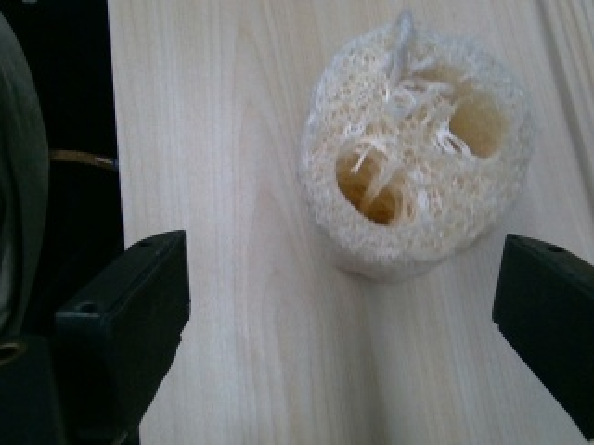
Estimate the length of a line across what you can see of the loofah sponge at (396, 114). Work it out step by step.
Physical size: about 6.0 cm
Edge pixels: (355, 39), (468, 244)
Size in the image = sqrt((468 - 355)^2 + (244 - 39)^2) = 234 px
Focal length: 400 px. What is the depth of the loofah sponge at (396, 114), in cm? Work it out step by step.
Distance from the camera = focal length * physical size / size in the image = 400 * 6.0 / 234 = 10.3 cm
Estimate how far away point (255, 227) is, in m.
0.185
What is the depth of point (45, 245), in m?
0.287
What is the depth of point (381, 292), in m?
0.175
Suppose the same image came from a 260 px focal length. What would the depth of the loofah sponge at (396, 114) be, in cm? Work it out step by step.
Distance from the camera = focal length * physical size / size in the image = 260 * 6.0 / 234 = 6.7 cm
